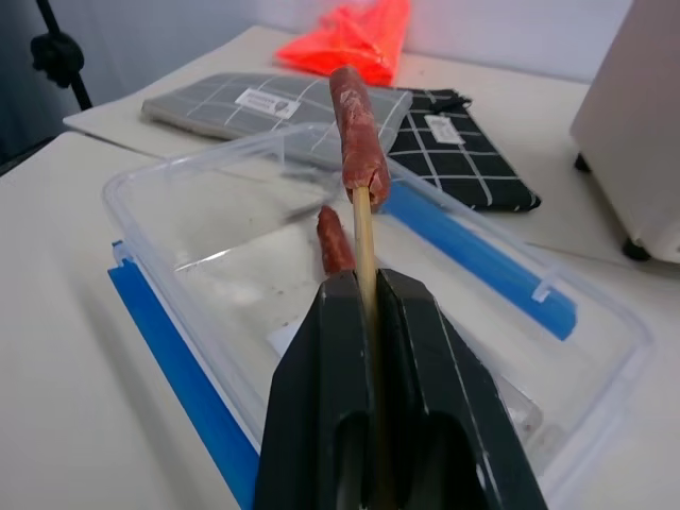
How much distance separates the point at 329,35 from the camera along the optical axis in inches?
23.08

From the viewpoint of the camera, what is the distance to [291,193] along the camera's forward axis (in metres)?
0.32

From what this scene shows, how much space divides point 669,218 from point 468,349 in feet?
0.85

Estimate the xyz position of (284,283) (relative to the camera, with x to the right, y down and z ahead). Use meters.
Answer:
(-0.031, 0.016, 0.242)

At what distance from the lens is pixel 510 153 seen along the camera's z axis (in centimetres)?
39.4

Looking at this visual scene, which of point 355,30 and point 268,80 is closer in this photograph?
point 268,80

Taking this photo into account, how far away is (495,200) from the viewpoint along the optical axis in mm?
310

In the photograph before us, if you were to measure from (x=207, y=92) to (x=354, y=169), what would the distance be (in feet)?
1.14

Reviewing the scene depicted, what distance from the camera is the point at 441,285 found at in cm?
24.8

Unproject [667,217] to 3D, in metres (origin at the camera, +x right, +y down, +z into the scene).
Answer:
(0.201, -0.023, 0.251)

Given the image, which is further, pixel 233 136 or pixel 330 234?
pixel 233 136

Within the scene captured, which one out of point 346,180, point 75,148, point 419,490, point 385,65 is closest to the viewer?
point 419,490

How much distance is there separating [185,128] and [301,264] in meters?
0.22

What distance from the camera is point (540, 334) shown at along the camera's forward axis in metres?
0.23

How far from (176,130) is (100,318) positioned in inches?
8.85

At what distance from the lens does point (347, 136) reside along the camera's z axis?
14.8 cm

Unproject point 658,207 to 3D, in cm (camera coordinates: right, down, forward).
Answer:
(20.4, -3.1, 26.2)

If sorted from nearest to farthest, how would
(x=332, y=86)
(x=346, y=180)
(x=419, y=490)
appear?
(x=419, y=490)
(x=346, y=180)
(x=332, y=86)

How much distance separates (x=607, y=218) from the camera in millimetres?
323

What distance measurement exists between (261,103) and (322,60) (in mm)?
196

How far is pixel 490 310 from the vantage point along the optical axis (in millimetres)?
235

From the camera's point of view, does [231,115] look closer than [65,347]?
No
